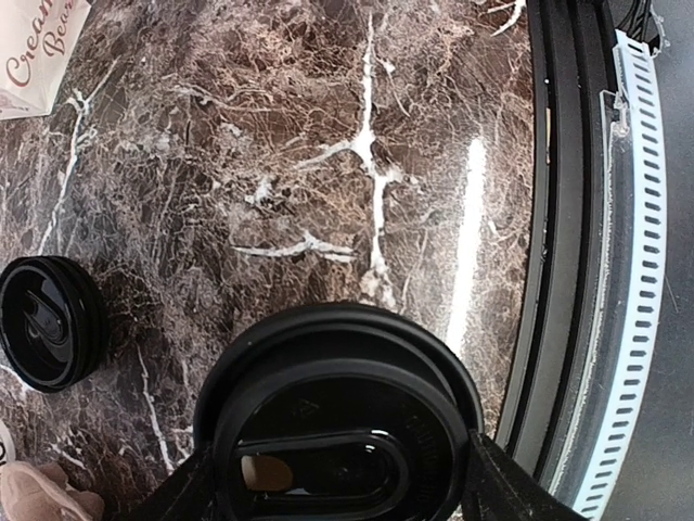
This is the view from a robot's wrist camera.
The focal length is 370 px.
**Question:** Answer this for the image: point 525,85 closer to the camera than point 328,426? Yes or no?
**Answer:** no

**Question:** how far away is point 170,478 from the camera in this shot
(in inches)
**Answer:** 2.7 inches

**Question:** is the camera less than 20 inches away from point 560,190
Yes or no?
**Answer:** yes

